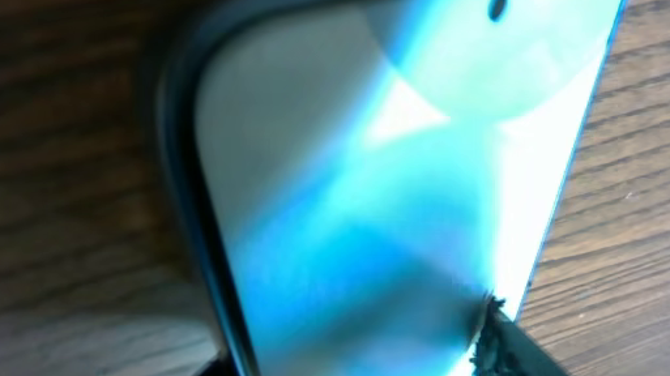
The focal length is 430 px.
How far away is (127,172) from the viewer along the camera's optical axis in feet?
0.22

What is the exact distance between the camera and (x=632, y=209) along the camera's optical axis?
0.12 meters

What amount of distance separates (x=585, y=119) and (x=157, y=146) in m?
0.09

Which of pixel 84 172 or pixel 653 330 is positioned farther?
pixel 653 330

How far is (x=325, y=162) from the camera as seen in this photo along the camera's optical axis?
62 millimetres

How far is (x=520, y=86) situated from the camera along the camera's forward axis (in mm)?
66

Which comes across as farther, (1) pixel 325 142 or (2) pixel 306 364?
(2) pixel 306 364

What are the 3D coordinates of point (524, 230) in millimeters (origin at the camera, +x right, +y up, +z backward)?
(40, -9, -87)

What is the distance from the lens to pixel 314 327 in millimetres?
79

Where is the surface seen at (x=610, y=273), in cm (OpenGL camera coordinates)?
(9.2, -2.9, -13.4)

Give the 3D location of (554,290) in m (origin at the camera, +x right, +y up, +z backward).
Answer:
(0.069, -0.032, -0.129)

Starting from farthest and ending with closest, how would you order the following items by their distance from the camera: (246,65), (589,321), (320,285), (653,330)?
(653,330) → (589,321) → (320,285) → (246,65)

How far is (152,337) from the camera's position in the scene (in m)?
0.09

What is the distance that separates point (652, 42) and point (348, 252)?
7.6cm

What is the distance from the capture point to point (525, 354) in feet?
0.23

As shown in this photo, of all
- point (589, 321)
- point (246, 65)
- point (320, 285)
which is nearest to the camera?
point (246, 65)

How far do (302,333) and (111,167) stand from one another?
0.04m

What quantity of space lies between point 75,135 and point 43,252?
0.02 metres

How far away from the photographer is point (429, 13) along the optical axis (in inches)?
2.17

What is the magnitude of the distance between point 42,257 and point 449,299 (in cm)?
7.4

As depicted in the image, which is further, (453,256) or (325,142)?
(453,256)

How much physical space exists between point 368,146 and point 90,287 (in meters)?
0.06

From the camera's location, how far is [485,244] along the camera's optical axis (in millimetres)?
83
